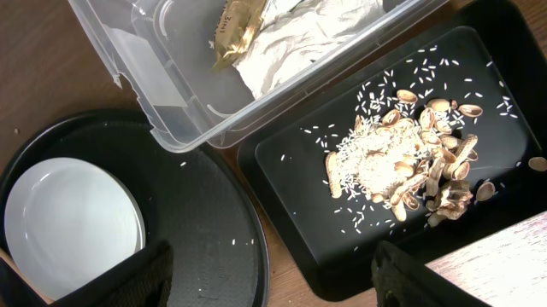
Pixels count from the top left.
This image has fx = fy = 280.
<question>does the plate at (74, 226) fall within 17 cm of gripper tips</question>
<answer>no</answer>
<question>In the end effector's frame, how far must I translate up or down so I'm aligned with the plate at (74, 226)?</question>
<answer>16.0 cm down</answer>
